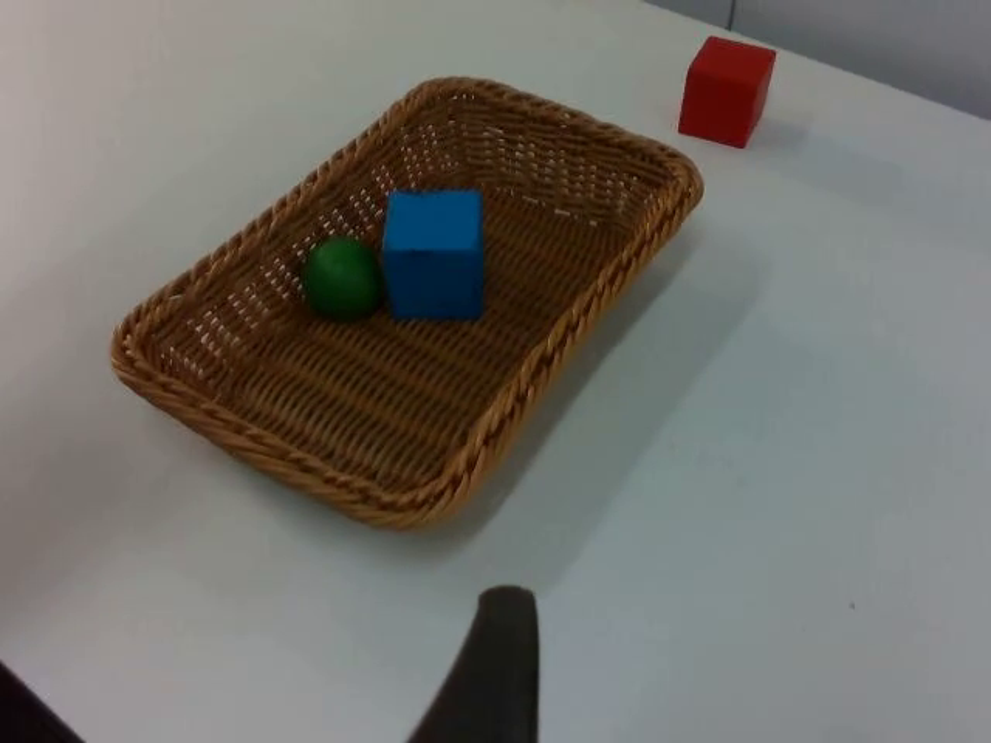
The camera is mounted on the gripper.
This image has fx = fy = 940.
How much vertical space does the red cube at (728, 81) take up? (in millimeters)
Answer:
50mm
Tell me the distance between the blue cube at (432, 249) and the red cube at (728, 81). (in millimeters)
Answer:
269mm
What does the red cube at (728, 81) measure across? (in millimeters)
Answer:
53mm
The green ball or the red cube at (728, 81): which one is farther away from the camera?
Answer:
The red cube
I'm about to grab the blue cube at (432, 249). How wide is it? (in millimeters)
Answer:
51mm
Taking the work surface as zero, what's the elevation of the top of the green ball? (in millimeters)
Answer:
51mm
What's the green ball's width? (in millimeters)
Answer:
43mm
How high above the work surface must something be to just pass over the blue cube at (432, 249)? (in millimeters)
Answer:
68mm
